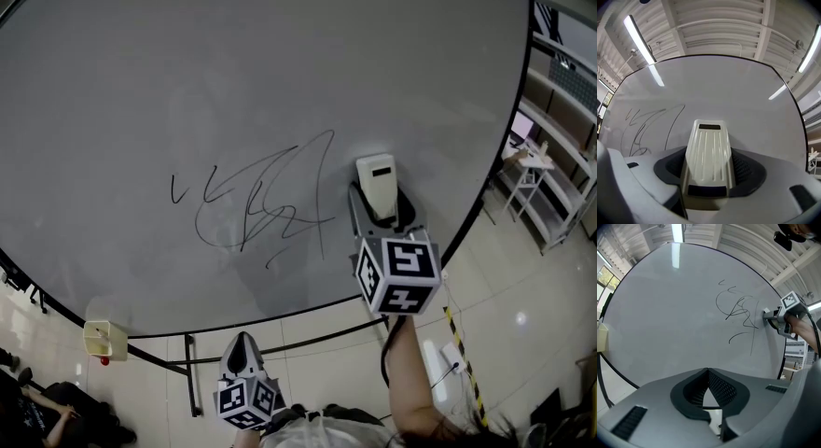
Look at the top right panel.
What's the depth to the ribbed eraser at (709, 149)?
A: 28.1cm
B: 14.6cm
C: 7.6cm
C: 7.6cm

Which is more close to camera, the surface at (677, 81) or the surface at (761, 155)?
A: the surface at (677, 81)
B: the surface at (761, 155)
B: the surface at (761, 155)

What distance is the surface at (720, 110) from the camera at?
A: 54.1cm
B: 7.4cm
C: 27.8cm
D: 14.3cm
D: 14.3cm

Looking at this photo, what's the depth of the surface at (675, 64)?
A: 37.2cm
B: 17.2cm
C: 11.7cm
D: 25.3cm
D: 25.3cm

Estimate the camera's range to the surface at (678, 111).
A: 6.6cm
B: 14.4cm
B: 14.4cm

